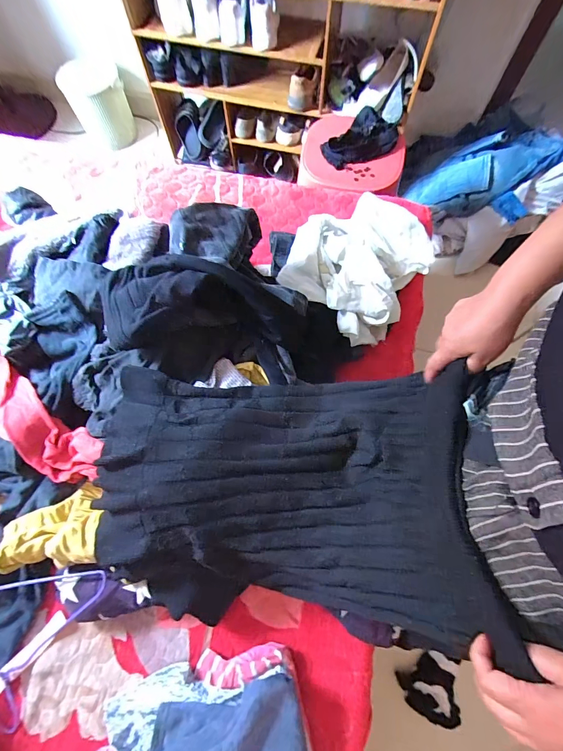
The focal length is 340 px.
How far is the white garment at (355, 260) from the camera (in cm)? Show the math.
Edges: (396, 203), (310, 301)
Real span ≈ 29.8 cm
Span in the image = √((396 - 310)² + (301 - 203)²) = 130 px
Distance from the camera = focal length × real span / span in the image = 340 × 29.8 / 130 = 77.9 cm
